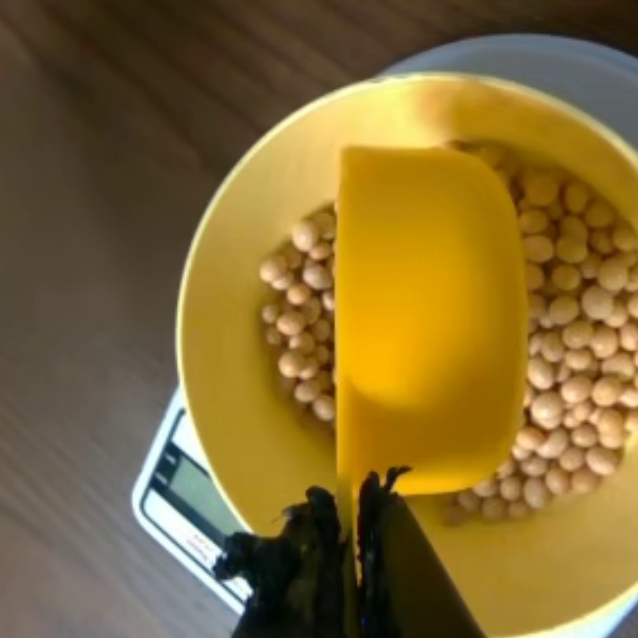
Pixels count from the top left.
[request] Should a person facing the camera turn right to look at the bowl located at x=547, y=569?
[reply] no
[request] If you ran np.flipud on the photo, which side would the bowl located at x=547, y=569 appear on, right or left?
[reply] right
